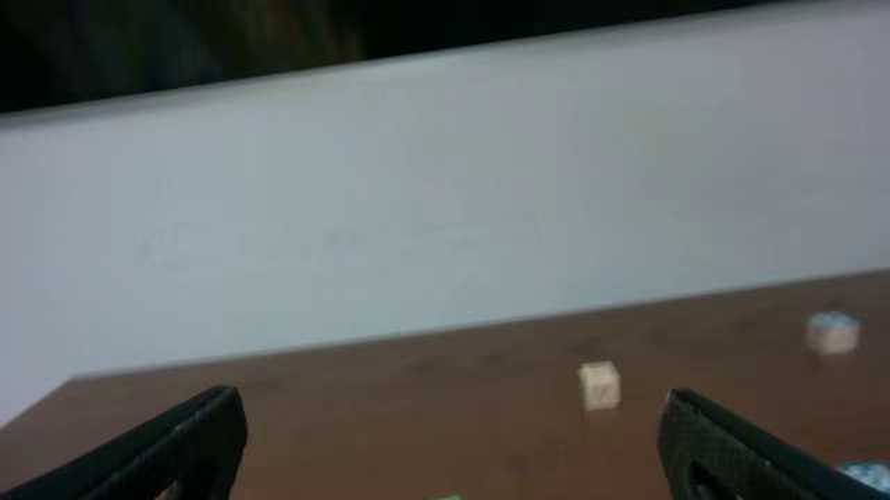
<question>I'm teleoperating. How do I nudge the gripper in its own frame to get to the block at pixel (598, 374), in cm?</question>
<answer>14.8 centimetres to the right, 23.3 centimetres down, 27.5 centimetres forward</answer>
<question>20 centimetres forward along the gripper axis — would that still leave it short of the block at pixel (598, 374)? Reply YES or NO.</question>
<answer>YES</answer>
